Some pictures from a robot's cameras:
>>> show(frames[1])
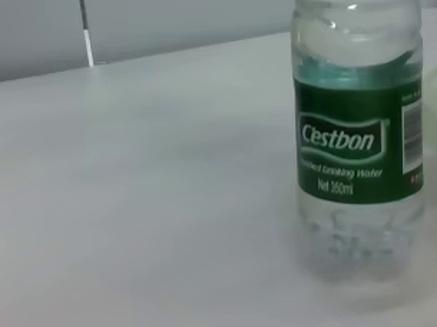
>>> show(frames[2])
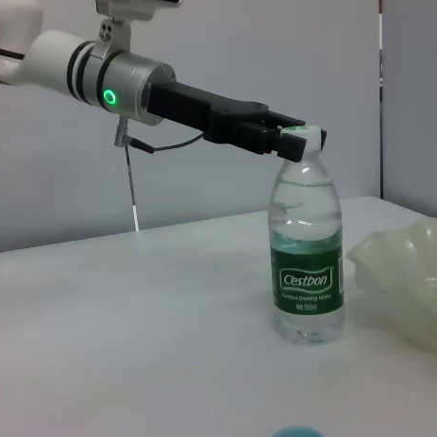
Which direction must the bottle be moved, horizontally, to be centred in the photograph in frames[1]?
left
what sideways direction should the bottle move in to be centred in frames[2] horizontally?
left
